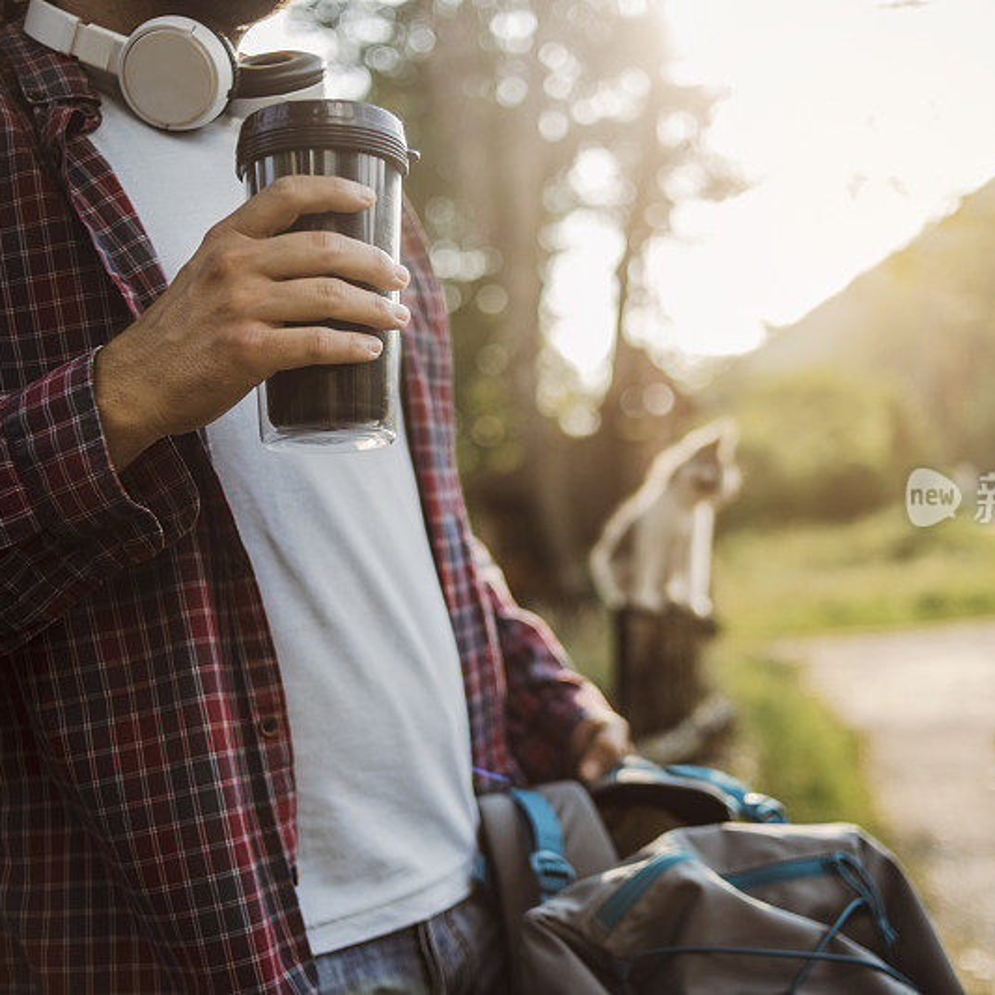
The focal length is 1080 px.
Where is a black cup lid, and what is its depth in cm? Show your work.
Pixel: (323, 131)
Endpoints: (241, 131), (406, 133)
Size in the image = sqrt((406 - 241)^2 + (133 - 131)^2) = 165 px
Physical size ≈ 7.9 cm
Distance = focal length * physical size / size in the image = 1080 * 7.9 / 165 = 51.7 cm
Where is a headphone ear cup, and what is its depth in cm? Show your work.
Pixel: (176, 73)
Endpoints: (122, 53), (230, 92)
Size in the image = sqrt((230 - 122)^2 + (92 - 53)^2) = 115 px
Physical size ≈ 7.2 cm
Distance = focal length * physical size / size in the image = 1080 * 7.2 / 115 = 67.6 cm
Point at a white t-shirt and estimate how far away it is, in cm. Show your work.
Pixel: (331, 609)
Endpoints: (114, 101), (428, 915)
Size in the image = sqrt((428 - 114)^2 + (915 - 101)^2) = 872 px
Physical size ≈ 54.8 cm
Distance = focal length * physical size / size in the image = 1080 * 54.8 / 872 = 67.9 cm
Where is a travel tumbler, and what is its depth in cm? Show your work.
Pixel: (370, 165)
Endpoints: (329, 101), (344, 448)
Size in the image = sqrt((344 - 329)^2 + (448 - 101)^2) = 347 px
Physical size ≈ 16.6 cm
Distance = focal length * physical size / size in the image = 1080 * 16.6 / 347 = 51.7 cm
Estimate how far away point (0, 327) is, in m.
0.605
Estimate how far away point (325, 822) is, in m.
0.647
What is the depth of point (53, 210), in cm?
63.1
